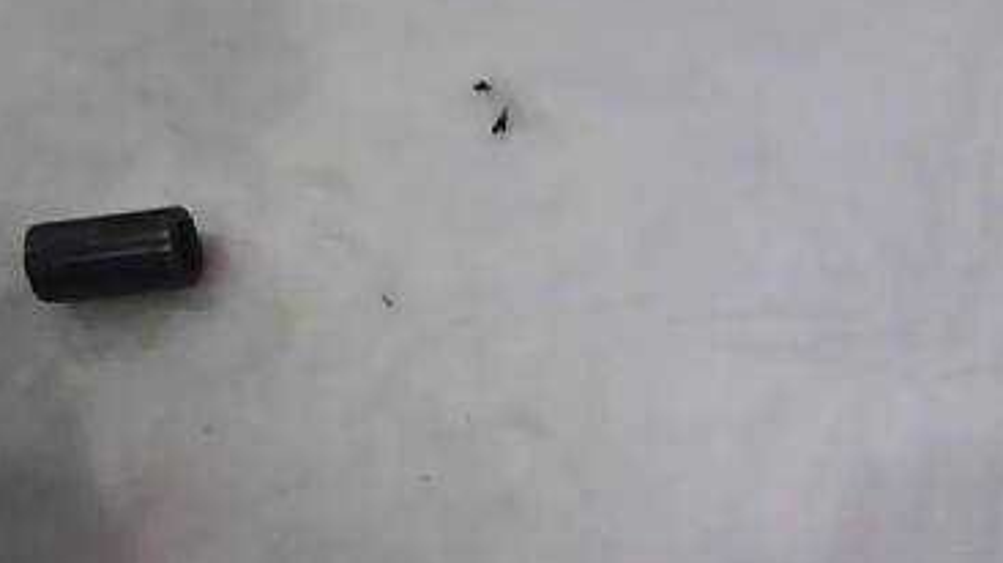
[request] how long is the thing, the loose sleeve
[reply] 0.035 meters
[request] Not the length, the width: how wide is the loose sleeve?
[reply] 0.016 meters
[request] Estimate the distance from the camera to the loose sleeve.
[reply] 0.268 meters
